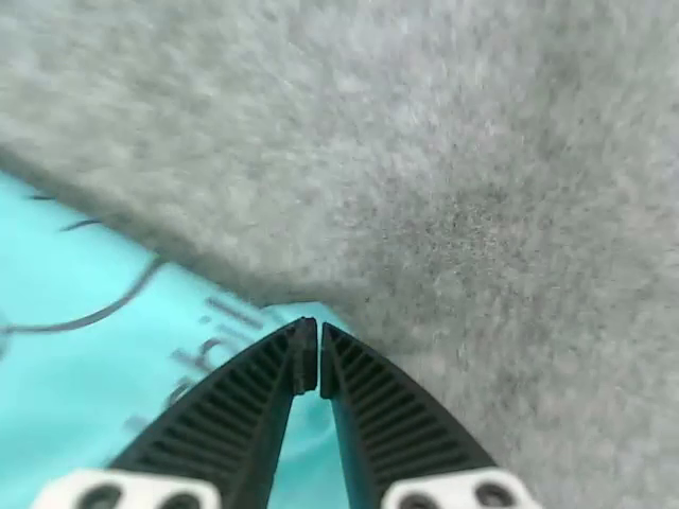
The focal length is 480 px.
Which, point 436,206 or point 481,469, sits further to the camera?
point 436,206

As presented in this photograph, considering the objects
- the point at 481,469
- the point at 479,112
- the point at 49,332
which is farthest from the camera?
the point at 479,112

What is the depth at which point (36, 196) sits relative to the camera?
15.0 centimetres

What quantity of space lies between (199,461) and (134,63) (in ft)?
0.41

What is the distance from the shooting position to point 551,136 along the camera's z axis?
6.90 inches

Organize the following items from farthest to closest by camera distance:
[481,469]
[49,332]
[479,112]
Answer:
[479,112], [49,332], [481,469]

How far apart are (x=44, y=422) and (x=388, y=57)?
0.531ft

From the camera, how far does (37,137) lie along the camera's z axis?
0.15 metres

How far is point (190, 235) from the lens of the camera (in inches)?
6.29

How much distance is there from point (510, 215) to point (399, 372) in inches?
3.62

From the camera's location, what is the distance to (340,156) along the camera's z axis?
0.540ft

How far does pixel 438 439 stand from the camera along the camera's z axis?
0.09 m

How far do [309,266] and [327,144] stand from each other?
4.2 cm

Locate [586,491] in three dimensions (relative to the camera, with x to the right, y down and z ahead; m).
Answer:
(0.095, 0.096, 0.194)

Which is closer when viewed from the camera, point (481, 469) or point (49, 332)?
point (481, 469)

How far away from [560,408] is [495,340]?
40 mm

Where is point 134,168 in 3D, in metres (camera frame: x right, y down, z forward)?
(-0.070, -0.028, 0.155)

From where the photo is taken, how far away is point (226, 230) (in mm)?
161

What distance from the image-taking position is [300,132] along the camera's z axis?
0.16 metres

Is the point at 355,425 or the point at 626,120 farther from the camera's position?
the point at 626,120

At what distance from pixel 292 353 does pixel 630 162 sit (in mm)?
149

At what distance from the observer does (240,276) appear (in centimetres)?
16.4

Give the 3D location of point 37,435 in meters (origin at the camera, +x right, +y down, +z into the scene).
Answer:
(-0.097, 0.056, 0.149)
